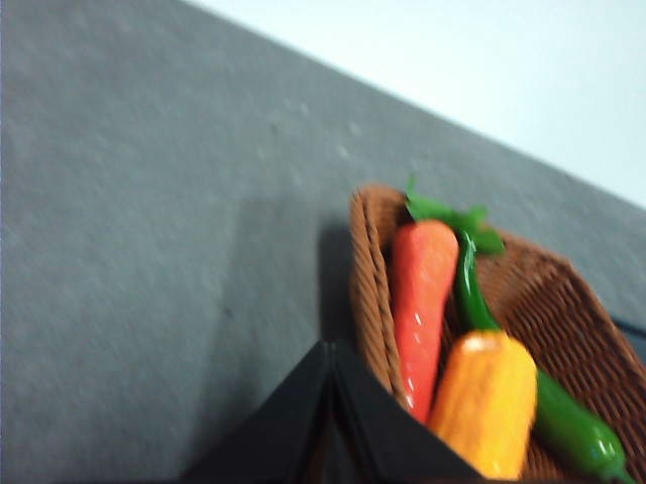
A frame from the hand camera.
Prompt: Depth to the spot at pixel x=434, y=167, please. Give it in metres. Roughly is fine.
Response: 0.58 m

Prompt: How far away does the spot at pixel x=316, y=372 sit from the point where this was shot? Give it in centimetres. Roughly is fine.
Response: 11 cm

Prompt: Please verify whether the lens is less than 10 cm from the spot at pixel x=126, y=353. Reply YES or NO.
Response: NO

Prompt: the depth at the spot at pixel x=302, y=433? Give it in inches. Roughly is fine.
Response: 3 in

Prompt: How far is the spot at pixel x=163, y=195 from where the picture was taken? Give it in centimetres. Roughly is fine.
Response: 32 cm

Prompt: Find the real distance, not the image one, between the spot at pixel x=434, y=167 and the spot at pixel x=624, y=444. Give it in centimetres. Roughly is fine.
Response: 38 cm

